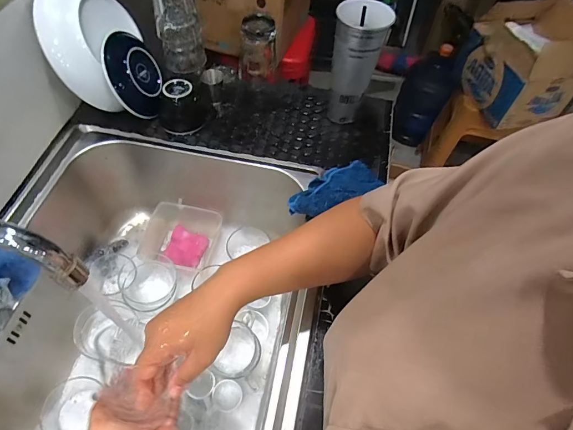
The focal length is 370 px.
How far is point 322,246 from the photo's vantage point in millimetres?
407

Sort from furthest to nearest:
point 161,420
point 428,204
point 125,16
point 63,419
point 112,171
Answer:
point 112,171 > point 125,16 > point 63,419 > point 161,420 > point 428,204

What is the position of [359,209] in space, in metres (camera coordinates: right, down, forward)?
(0.080, -0.004, 0.423)

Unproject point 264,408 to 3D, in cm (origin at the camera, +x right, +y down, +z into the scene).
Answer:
(-2.9, 24.8, 44.6)

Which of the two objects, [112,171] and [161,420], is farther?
[112,171]

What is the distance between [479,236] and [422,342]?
0.271 ft

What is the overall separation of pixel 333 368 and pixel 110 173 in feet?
2.046

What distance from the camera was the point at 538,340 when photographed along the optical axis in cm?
19.3

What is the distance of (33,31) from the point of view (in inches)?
22.85

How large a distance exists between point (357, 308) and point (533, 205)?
158 mm

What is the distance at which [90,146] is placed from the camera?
67.1 centimetres

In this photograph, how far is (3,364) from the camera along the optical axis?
51.1 centimetres

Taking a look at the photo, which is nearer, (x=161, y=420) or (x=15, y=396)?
(x=161, y=420)

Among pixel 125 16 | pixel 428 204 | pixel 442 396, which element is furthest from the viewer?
pixel 125 16

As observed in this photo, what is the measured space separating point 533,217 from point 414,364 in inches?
4.57

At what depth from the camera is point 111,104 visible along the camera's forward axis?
0.638m

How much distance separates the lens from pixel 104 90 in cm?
62.3

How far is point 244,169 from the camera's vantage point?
686 mm

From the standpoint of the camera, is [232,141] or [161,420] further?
[232,141]

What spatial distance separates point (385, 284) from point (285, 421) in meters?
0.222

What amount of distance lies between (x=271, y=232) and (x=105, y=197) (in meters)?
0.369

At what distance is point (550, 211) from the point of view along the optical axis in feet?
0.748

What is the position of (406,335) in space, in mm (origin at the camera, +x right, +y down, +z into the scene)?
(81, 83, 248)
